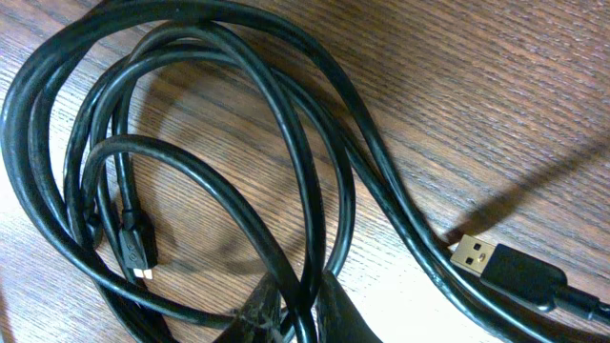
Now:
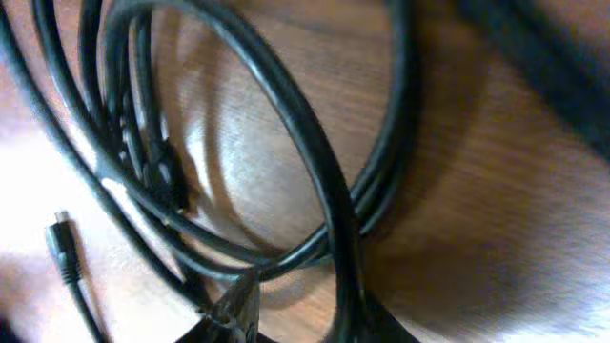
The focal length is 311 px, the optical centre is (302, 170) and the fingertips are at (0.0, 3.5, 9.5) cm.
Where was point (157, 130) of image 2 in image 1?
[133, 199]
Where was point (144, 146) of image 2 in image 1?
[116, 217]
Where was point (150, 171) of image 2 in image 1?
[124, 236]
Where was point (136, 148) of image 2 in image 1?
[107, 217]
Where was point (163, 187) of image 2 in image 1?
[135, 252]
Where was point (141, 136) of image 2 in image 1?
[111, 206]
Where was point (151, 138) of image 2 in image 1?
[125, 208]
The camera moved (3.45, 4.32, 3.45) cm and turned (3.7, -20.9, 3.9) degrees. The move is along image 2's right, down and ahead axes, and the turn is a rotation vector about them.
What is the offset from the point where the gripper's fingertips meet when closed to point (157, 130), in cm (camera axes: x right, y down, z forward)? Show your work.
Same point in image 1: (133, 199)
Lens distortion: small
Corrected for the turn = (133, 199) rotated by (-3.7, 20.9, -3.9) degrees = (262, 222)
Disparity in x = 262 - 157 = 105 px
Pixels from centre = 262 - 302 = -40 px
Depth = (focal length * move right - pixels from centre * move ahead) / disparity = (311 * 3.45 - (-40) * 3.45) / 105 = (1072.95 - (-138)) / 105 = 1210.95 / 105 = 11.5 cm
Right of the camera = (x - centre x) * depth / focal length = (157 - 302) * 11.5 / 311 = -5.4 cm
Down from the camera = (y - centre y) * depth / focal length = (130 - 170) * 11.5 / 311 = -1.5 cm
From the fingertips = (right, down, depth) - fingertips = (-5.4, -1.5, 11.5) - (0.0, 3.5, 9.5) = (-5.4, -5.0, 2.0) cm
Between the fingers? no
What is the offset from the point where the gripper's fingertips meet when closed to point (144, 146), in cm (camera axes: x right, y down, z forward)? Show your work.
Same point in image 1: (116, 217)
Lens distortion: small
Corrected for the turn = (116, 217) rotated by (-3.7, 20.9, -3.9) degrees = (250, 238)
Disparity in x = 250 - 144 = 106 px
Pixels from centre = 250 - 302 = -52 px
Depth = (focal length * move right - pixels from centre * move ahead) / disparity = (311 * 3.45 - (-52) * 3.45) / 106 = (1072.95 - (-179.4)) / 106 = 1252.35 / 106 = 11.8 cm
Right of the camera = (x - centre x) * depth / focal length = (144 - 302) * 11.8 / 311 = -6.0 cm
Down from the camera = (y - centre y) * depth / focal length = (146 - 170) * 11.8 / 311 = -0.9 cm
From the fingertips = (right, down, depth) - fingertips = (-6.0, -0.9, 11.8) - (0.0, 3.5, 9.5) = (-6.0, -4.4, 2.3) cm
Between the fingers? no
